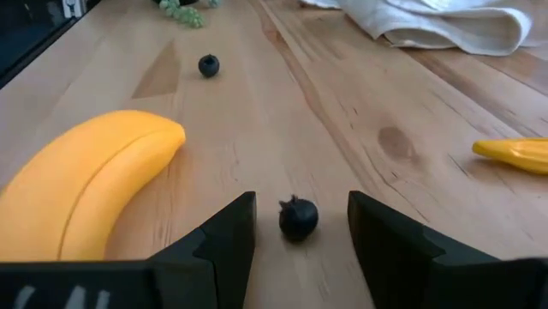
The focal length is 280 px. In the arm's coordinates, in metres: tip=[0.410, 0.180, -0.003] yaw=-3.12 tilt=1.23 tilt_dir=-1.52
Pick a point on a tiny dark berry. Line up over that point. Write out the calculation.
Tiny dark berry: at (299, 217)
Spot straight below the gripper: (306, 201)
Error right in the picture ≈ -0.003 m
Error up in the picture ≈ -0.011 m
Picture right, in the arm's axes = (cos(yaw), sin(yaw)) = (cos(-3.12), sin(-3.12)) = (-1.000, -0.022)
Picture up, in the arm's axes = (-sin(yaw), cos(yaw)) = (0.022, -1.000)
Move = error right × picture right + error up × picture up = -0.003 × (-1.000, -0.022) + (-0.011) × (0.022, -1.000) = (0.003, 0.011) m
Goal = tip + move = (0.410, 0.180) + (0.003, 0.011) = (0.413, 0.191) m
Distance to move = √(0.003² + 0.011²) = 0.011 m
Lined up before moving (within 0.02 m)? 0.011 < 0.02, so yes
